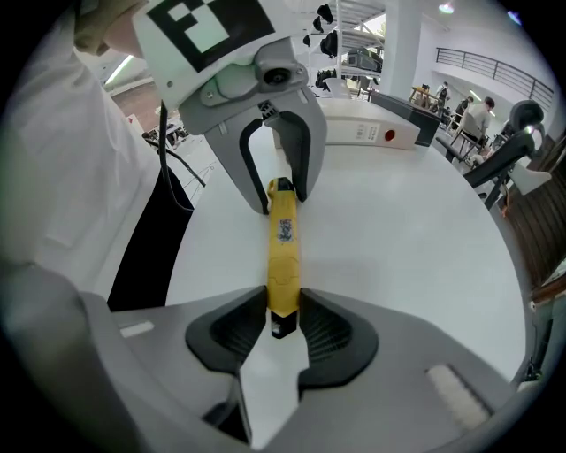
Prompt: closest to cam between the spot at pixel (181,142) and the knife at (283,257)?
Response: knife at (283,257)

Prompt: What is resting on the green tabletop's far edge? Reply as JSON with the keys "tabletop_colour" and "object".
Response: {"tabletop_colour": "white, not green", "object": "a white box-like item with a red round part on its side"}

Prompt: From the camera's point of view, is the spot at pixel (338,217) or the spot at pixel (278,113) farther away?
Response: spot at pixel (338,217)

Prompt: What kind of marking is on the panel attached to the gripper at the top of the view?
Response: It has a black and white pattern of squares, like a fiducial marker.

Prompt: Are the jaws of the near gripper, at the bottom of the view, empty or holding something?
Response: They are holding one end of a slim object between their black tips.

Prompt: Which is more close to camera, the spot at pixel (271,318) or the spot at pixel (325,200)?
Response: spot at pixel (271,318)

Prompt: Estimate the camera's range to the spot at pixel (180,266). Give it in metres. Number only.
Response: 0.132

